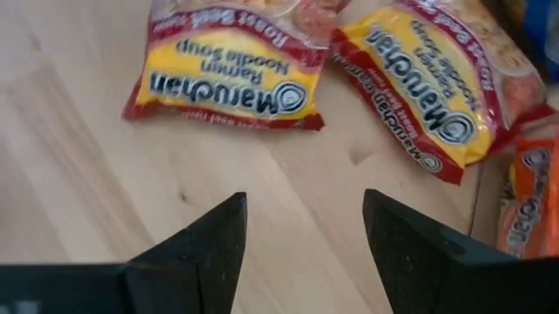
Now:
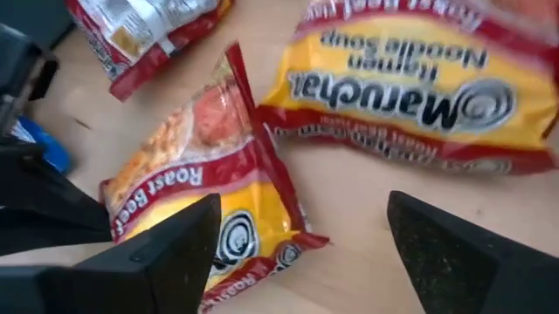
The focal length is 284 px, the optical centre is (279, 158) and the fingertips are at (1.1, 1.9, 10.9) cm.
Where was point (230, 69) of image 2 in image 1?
out of view
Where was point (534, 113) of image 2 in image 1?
[471, 151]
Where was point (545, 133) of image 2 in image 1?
[468, 164]
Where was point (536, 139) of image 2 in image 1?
[463, 164]
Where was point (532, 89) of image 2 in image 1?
[481, 139]
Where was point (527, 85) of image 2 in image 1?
[480, 135]
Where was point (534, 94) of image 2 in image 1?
[479, 142]
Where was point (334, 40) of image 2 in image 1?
[417, 30]
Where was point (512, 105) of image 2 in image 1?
[467, 139]
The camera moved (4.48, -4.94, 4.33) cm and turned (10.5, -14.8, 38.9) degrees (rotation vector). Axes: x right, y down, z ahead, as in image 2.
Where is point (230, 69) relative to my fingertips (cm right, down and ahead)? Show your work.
Match in image 1: out of view, so can't triangulate
Depth: about 15.5 cm
Right of the camera = (x - centre x) * depth / focal length = (230 - 279) * 15.5 / 284 = -2.7 cm
Down from the camera = (y - centre y) * depth / focal length = (69 - 158) * 15.5 / 284 = -4.9 cm
Offset = (right, down, depth) - fingertips = (-2.7, -4.9, 15.5) - (1.1, 1.9, 10.9) = (-3.8, -6.8, 4.6) cm
Between the fingers? no
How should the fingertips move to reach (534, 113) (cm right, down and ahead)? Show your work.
Match in image 1: (471, 151)
Lens distortion: small
With the camera's turn undone = (471, 151) rotated by (-10.5, 14.8, -38.9) degrees = (545, 33)
Shift in y = 33 - 113 = -80 px
Pixels from centre = 33 - 158 = -125 px
Depth = (focal length * move down - pixels from centre * move ahead) / shift = (284 * (-4.94) - (-125) * 4.33) / (-80) = (-1402.96 - (-541.25)) / (-80) = -861.71 / (-80) = 10.8 cm
Right of the camera = (x - centre x) * depth / focal length = (534 - 279) * 10.8 / 284 = 9.7 cm
Down from the camera = (y - centre y) * depth / focal length = (113 - 158) * 10.8 / 284 = -1.7 cm
Offset = (right, down, depth) - fingertips = (9.7, -1.7, 10.8) - (1.1, 1.9, 10.9) = (8.6, -3.6, -0.1) cm
Between the fingers? no
